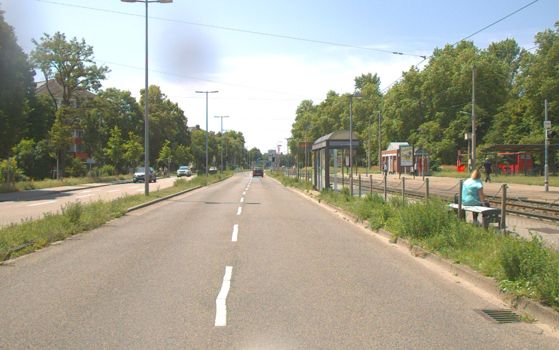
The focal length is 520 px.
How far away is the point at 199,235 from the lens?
11.6m

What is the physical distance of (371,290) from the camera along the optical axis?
6.71 m

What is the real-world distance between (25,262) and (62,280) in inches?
62.8

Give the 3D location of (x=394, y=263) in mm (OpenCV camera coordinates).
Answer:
(1858, 1361, 8480)

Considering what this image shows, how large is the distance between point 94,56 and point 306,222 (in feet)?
158

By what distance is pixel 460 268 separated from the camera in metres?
7.78

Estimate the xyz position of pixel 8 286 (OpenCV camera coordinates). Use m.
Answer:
(-3.43, 1.34, 6.69)

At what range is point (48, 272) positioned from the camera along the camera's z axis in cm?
760

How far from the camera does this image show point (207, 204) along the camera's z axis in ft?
68.0

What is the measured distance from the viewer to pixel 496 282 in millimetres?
6710

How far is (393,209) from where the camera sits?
1291 centimetres

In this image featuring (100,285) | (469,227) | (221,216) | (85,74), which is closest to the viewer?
(100,285)

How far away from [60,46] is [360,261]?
52001 mm

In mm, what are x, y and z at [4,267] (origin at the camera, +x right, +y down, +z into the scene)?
(-4067, 1302, 7802)

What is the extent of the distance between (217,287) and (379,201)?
31.7 feet

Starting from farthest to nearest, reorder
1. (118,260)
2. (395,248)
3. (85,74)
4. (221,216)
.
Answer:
(85,74) > (221,216) > (395,248) > (118,260)

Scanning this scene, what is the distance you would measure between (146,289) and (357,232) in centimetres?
677

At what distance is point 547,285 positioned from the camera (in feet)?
18.5

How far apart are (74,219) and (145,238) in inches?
102

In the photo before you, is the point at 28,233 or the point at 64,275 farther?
the point at 28,233

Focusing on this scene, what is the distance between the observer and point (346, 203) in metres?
18.4

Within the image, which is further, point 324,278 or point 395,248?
point 395,248

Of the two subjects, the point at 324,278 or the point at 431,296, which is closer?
the point at 431,296
